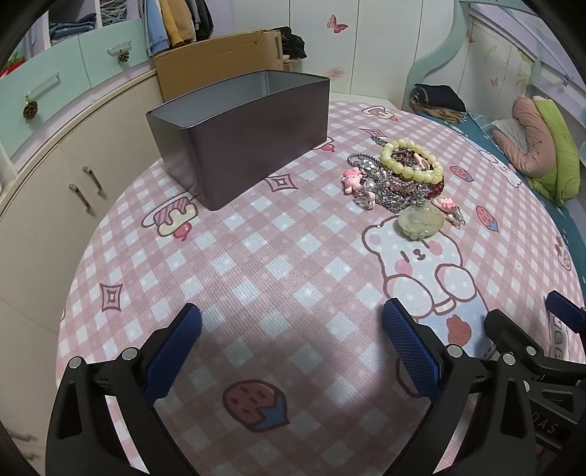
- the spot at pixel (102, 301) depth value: 0.12 metres
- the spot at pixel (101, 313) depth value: 0.11 metres
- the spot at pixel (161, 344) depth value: 0.07 metres
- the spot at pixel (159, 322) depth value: 0.11 metres
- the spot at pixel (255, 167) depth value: 0.16 metres
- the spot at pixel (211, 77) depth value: 0.61 metres
